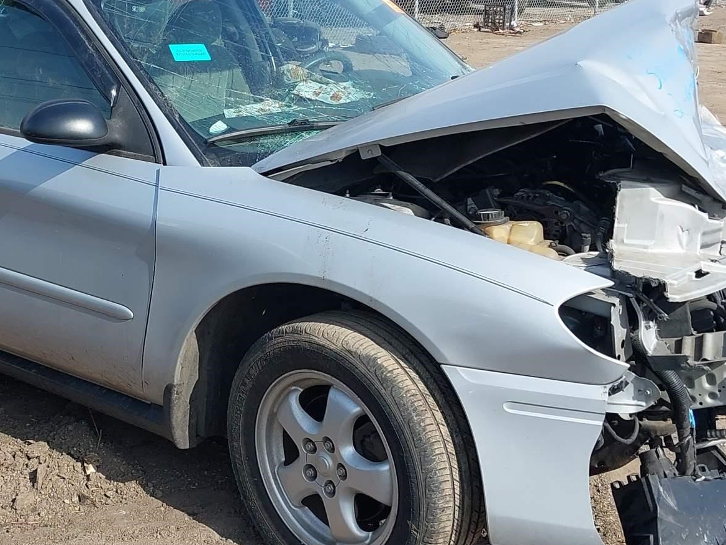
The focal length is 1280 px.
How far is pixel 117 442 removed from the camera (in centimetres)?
446

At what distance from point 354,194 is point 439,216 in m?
0.27

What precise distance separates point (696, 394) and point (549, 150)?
0.97m

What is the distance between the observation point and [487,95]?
3.53 metres

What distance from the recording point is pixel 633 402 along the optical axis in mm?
3190

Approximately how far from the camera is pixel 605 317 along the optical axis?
335 cm

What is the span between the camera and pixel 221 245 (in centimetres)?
361

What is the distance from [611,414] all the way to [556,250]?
1.94 ft

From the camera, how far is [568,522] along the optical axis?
3.26m

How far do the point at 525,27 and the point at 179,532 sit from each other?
18318 mm

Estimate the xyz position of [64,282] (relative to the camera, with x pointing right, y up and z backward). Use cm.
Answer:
(-94, -3, -398)

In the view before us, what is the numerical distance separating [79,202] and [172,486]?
3.27 ft

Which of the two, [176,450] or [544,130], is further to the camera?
[176,450]

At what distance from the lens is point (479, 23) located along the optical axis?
20744 millimetres

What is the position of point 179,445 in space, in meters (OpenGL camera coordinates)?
(-0.56, -0.52, -3.88)

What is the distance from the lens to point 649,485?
10.9 feet

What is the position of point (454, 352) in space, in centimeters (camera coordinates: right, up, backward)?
(22, -20, -327)

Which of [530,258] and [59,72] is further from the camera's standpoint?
[59,72]

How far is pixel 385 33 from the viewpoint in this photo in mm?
4785

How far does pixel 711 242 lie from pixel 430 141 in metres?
0.84

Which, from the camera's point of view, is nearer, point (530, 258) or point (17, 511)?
point (530, 258)
